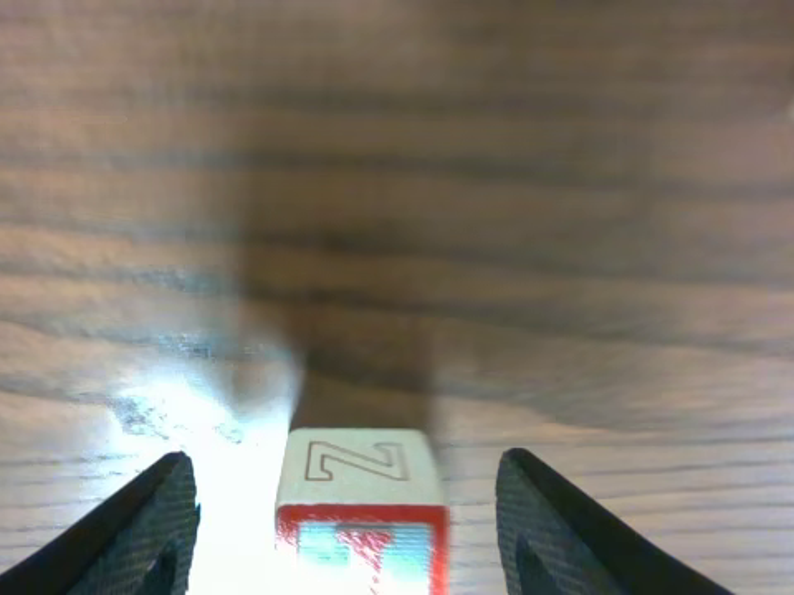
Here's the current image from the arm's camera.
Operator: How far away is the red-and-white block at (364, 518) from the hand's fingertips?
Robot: 0.7 cm
